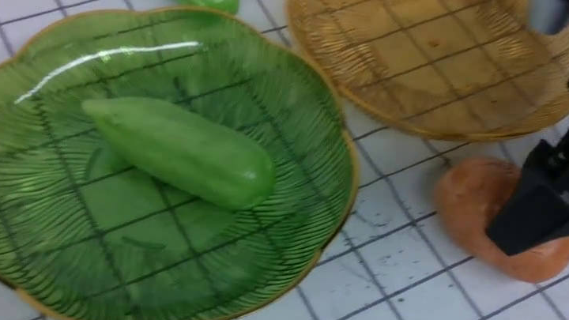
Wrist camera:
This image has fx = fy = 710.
Q: Identify the one closer to the camera: the orange-brown potato at 473,197 or the amber plate at 431,43.
A) the orange-brown potato
B) the amber plate
A: A) the orange-brown potato
Q: Identify the one closer to the camera: the surface at 32,142 or the surface at 393,60.
A) the surface at 32,142
B) the surface at 393,60
A: A) the surface at 32,142
Q: Identify the one closer to the camera: the surface at 254,191 or the surface at 220,82.
A) the surface at 254,191
B) the surface at 220,82
A: A) the surface at 254,191
